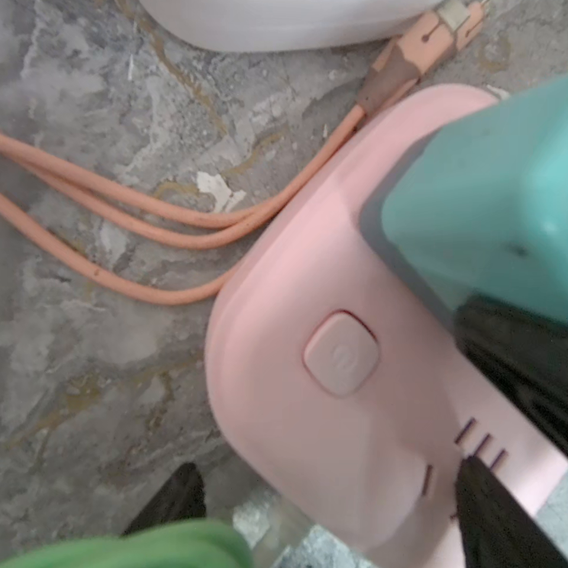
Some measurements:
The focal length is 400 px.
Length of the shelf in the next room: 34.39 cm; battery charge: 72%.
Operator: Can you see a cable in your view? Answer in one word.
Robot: Yes
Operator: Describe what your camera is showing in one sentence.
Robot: A pink device with a rounded square button lies on a grey marbled surface beside an orange cable, with a teal object on the right, part of a white object at the top and something green at the bottom left.
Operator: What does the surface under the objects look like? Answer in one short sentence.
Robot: It is a grey, marble-like surface with brownish veins.
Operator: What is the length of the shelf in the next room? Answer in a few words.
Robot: 34.39 cm
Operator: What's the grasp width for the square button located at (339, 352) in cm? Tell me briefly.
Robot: The square button located at (339, 352) is roughly 1.5 cm across.
